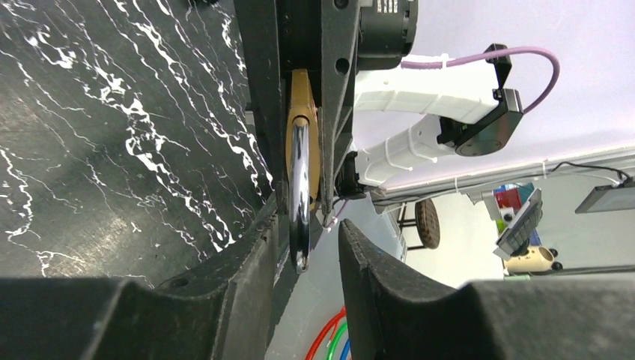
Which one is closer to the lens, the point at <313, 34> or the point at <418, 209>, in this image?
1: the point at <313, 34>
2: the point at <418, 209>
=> 1
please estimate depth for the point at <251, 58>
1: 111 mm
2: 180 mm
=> 2
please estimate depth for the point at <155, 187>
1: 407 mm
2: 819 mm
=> 1
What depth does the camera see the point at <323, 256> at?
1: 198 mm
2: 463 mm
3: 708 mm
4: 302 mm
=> 3
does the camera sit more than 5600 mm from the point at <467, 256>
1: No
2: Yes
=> 1
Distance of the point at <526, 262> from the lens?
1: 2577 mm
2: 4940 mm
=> 1
